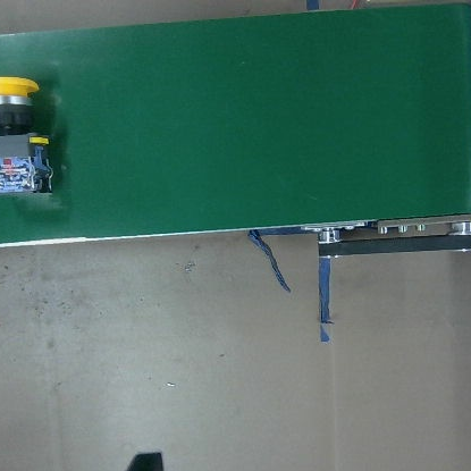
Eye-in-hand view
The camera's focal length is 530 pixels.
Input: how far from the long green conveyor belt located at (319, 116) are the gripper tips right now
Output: 28.0 centimetres
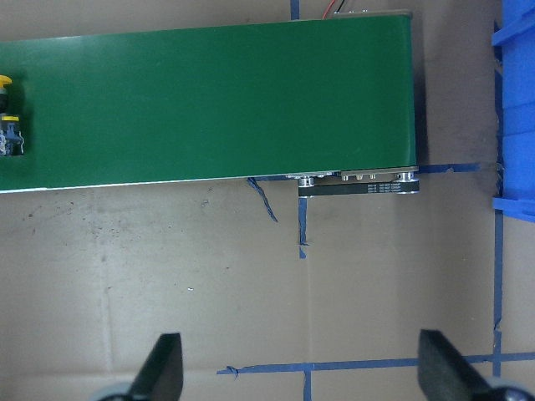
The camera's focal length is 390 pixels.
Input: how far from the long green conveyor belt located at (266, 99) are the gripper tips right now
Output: 28.0 centimetres
